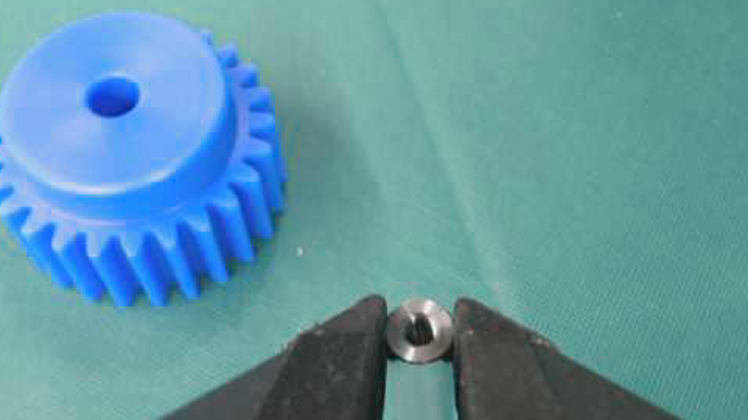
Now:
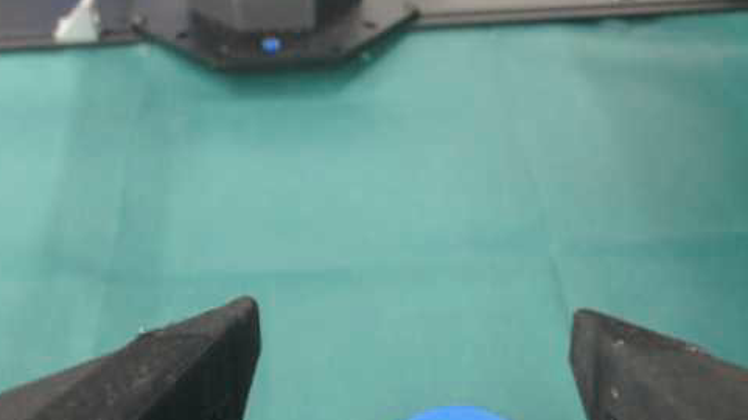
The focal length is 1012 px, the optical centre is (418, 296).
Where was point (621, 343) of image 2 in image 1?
on the gripper
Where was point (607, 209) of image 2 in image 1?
out of view
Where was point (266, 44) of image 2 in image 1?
out of view
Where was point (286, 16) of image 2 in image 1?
out of view
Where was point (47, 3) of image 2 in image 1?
out of view
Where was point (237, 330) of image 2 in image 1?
on the gripper
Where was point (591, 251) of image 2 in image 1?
out of view
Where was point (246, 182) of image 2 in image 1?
out of view
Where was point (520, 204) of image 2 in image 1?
out of view
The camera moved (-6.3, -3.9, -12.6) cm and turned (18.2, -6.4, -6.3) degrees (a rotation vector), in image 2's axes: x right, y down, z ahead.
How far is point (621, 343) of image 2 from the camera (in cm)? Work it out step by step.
Same point in image 1: it moves with the camera, so can't triangulate
Estimated depth ≈ 13.8 cm
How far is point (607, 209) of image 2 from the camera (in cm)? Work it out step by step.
Same point in image 1: out of view, so can't triangulate
Estimated depth ≈ 58.0 cm
